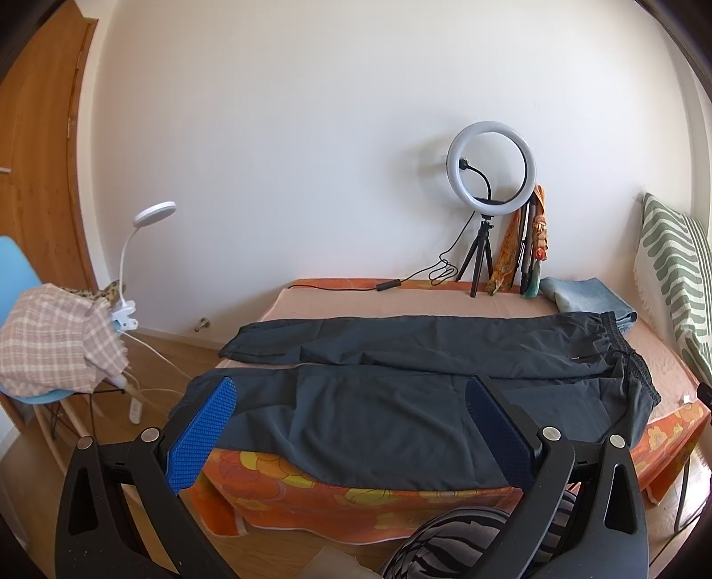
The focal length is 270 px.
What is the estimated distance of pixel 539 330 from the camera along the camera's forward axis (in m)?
0.506

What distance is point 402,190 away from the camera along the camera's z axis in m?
0.716

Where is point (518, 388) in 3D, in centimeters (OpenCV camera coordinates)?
(26.7, 15.0, 36.2)

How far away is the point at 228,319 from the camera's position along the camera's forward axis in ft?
3.318

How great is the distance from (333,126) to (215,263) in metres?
0.626

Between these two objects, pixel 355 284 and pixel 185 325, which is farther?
pixel 185 325

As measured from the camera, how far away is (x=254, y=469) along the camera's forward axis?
0.926 ft

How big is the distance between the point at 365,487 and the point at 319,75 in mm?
920

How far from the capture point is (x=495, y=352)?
44.3cm

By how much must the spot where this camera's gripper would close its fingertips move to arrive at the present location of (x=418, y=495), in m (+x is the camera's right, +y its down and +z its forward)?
(0.076, 0.193, 0.113)

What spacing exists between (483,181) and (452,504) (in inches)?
29.03

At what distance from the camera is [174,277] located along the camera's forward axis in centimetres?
98.4

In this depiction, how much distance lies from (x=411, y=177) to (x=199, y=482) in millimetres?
866

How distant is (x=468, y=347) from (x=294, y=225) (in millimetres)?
602

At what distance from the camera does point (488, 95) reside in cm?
54.3

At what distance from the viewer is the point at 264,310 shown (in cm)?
95.8

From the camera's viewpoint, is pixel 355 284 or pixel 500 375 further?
pixel 355 284

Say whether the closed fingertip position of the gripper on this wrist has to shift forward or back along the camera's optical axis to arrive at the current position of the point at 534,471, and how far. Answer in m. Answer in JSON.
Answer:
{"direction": "back", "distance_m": 0.079}

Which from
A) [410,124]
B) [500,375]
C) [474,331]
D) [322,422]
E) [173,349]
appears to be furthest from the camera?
[173,349]

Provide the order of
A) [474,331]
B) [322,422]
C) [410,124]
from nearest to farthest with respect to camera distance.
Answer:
[322,422] → [474,331] → [410,124]

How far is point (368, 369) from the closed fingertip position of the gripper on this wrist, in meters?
0.322

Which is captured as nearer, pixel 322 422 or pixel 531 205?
pixel 322 422

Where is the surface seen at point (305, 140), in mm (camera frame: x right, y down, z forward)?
(-133, -446, 692)

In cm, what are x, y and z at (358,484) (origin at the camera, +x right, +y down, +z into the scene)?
(0.8, 21.7, 26.0)

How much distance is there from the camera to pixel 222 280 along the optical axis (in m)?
0.940

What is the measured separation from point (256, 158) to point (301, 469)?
811 mm

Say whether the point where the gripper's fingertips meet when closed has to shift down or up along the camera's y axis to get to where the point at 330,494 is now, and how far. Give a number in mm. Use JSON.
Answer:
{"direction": "down", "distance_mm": 204}
